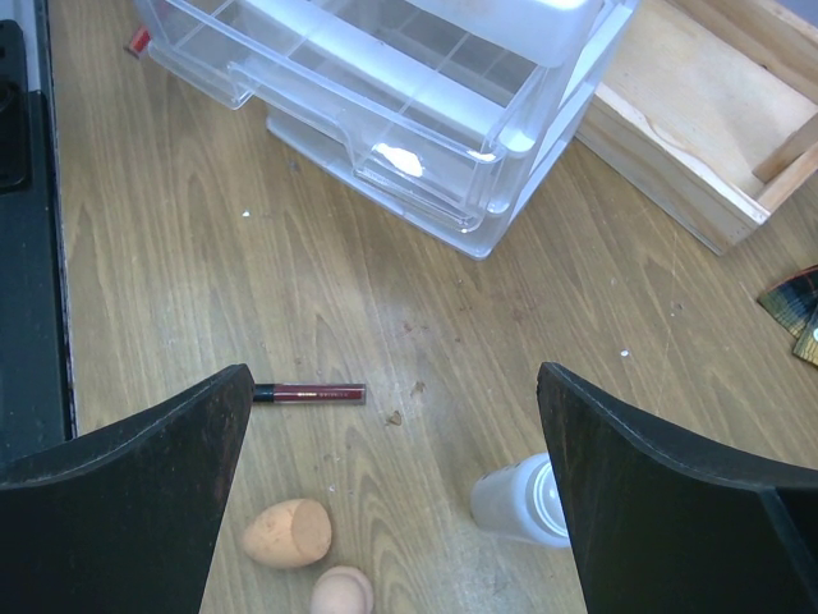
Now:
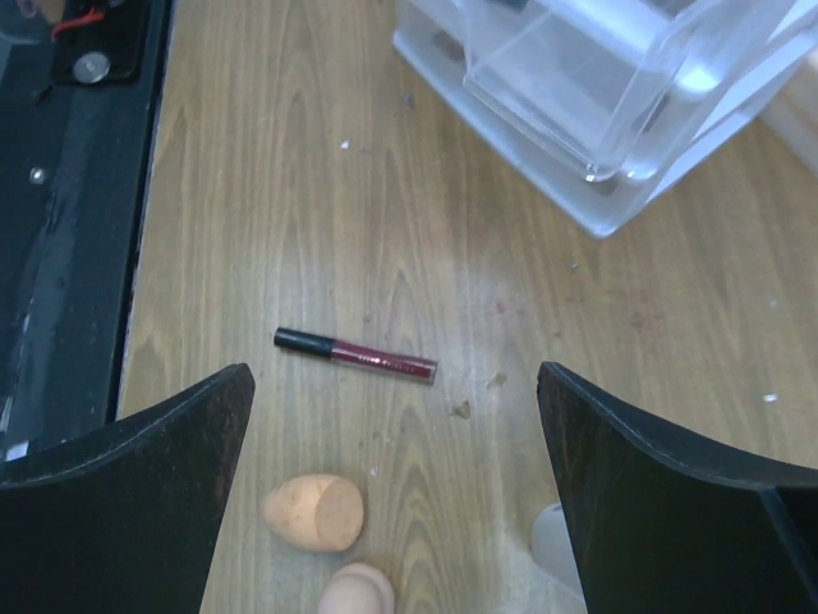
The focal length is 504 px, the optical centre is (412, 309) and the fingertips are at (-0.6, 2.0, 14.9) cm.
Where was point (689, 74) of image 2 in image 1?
[513, 139]
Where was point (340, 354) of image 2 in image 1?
[281, 396]
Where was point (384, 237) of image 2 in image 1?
[297, 287]
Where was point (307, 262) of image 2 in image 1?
[234, 323]
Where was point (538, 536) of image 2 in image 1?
[476, 505]
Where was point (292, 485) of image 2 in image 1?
[264, 516]
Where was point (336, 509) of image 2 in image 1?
[308, 525]
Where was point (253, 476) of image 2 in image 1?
[227, 519]
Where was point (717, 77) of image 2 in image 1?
[533, 137]
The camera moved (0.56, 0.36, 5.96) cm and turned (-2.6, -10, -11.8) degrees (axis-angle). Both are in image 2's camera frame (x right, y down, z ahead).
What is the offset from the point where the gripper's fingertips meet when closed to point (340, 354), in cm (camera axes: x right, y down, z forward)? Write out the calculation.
Same point in image 1: (281, 396)
Lens distortion: small, but the shift is too small to rely on once the turn is undone
Depth ≈ 31.4 cm
Right of the camera = (x - centre x) · depth / focal length = (340 - 412) · 31.4 / 504 = -4.5 cm
Down from the camera = (y - centre y) · depth / focal length = (354 - 309) · 31.4 / 504 = 2.8 cm
From the fingertips = (right, down, depth) - fingertips = (-4.5, 2.8, 31.4) - (-0.6, 2.0, 14.9) = (-3.9, 0.8, 16.5) cm
Is that point where the fingertips would close? no
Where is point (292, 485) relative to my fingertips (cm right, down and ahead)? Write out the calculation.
Same point in image 1: (264, 516)
Lens distortion: small
Without the rotation = (264, 516) rotated by (2.6, 10, 11.8) degrees = (323, 458)
Shift in x = 323 - 292 = 31 px
Pixels from centre = 323 - 412 = -89 px
Depth = (focal length · move right - pixels from centre · move ahead) / shift = (504 · 0.56 - (-89) · 5.96) / 31 = (282.24 - (-530.44)) / 31 = 812.68 / 31 = 26.2 cm
Right of the camera = (x - centre x) · depth / focal length = (292 - 412) · 26.2 / 504 = -6.2 cm
Down from the camera = (y - centre y) · depth / focal length = (485 - 309) · 26.2 / 504 = 9.1 cm
From the fingertips = (right, down, depth) - fingertips = (-6.2, 9.1, 26.2) - (-0.6, 2.0, 14.9) = (-5.6, 7.1, 11.3) cm
Is that point where the fingertips would close? no
